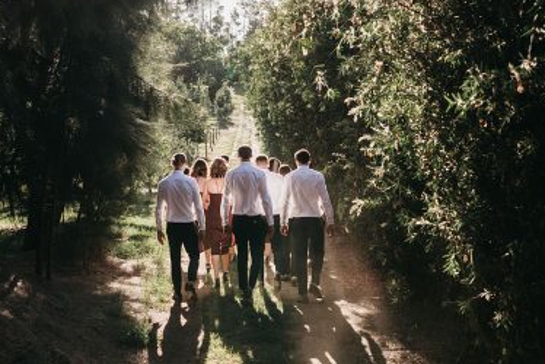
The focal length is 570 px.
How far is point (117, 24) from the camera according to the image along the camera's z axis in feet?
27.2

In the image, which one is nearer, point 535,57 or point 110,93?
point 535,57

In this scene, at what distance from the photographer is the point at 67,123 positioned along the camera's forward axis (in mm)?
8456

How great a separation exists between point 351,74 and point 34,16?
16.4 feet

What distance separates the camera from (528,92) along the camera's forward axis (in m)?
3.39

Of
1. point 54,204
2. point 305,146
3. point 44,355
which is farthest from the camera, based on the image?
point 305,146

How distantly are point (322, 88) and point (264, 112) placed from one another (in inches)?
293

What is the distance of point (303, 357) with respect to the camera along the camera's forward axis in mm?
6169

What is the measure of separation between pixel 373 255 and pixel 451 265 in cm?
422

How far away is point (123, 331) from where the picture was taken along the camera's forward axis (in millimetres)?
6912

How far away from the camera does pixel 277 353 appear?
20.5ft

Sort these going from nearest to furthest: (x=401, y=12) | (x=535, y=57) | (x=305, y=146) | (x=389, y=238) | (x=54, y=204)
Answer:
(x=535, y=57), (x=401, y=12), (x=389, y=238), (x=54, y=204), (x=305, y=146)

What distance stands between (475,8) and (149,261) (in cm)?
835

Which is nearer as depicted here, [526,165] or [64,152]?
[526,165]

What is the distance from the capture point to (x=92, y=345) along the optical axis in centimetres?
632

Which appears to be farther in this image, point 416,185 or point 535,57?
point 416,185

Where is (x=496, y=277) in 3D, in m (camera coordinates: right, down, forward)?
(1.60, 0.68, 4.18)

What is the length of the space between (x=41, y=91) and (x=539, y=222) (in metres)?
7.00

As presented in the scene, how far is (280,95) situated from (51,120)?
7.29 m

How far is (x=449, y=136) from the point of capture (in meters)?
4.27

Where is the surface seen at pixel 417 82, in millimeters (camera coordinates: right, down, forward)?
(1126, -779, 4459)

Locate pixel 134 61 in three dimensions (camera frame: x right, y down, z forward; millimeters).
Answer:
(-2479, -2163, 10053)

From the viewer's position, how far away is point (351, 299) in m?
8.55
